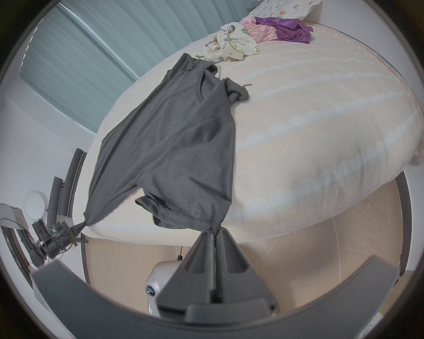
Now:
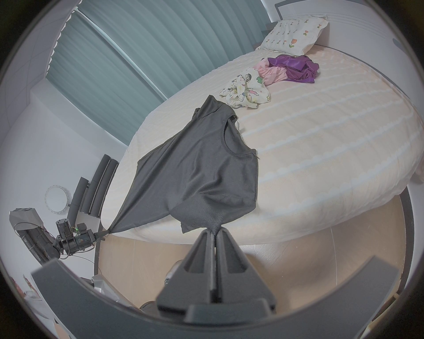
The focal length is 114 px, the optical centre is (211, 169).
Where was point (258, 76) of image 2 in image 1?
[243, 28]
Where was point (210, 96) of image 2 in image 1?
[185, 54]
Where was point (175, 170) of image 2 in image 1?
[134, 143]
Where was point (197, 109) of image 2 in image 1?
[168, 71]
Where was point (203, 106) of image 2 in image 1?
[175, 65]
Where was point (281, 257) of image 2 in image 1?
[278, 245]
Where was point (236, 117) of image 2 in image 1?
[216, 68]
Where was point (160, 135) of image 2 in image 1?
[127, 111]
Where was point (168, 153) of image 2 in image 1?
[130, 125]
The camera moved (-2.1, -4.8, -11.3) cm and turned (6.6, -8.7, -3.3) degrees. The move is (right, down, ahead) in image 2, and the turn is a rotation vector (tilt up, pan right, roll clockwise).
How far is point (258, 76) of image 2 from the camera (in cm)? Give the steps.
Same point in image 1: (243, 28)
Lens distortion: too large to triangulate
Depth by eye ≈ 33.2 cm
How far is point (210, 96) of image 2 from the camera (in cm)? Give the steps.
Same point in image 1: (185, 54)
Lens distortion: too large to triangulate
Depth by eye ≈ 47.9 cm
